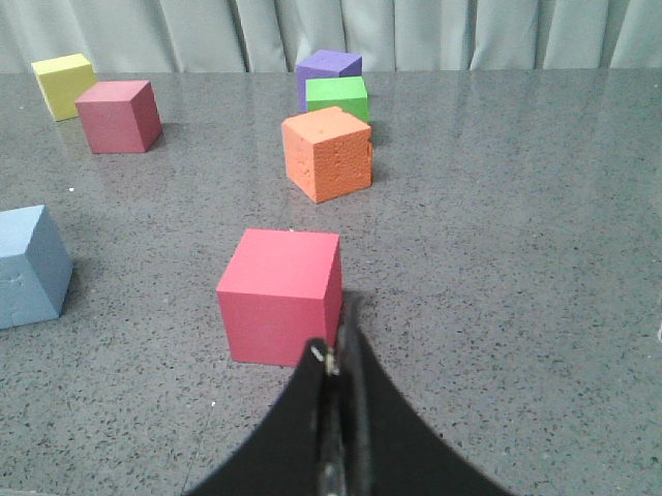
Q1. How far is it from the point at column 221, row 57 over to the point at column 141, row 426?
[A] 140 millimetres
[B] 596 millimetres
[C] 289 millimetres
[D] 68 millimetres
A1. [B]

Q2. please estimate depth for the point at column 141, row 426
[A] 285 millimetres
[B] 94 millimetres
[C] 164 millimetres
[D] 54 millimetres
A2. [A]

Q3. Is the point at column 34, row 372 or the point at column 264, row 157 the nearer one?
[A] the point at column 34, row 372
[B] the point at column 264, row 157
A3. [A]

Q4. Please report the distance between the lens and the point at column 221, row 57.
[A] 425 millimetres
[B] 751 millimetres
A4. [B]

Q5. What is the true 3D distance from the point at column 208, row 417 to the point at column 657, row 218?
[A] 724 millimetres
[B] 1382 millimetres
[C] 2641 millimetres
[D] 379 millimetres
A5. [D]

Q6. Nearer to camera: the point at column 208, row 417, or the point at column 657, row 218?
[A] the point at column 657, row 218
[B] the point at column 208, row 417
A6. [B]

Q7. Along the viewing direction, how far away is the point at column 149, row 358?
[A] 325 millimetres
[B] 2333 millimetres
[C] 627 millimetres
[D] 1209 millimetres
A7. [A]

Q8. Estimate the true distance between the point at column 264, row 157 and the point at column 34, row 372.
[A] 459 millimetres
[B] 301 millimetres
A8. [B]

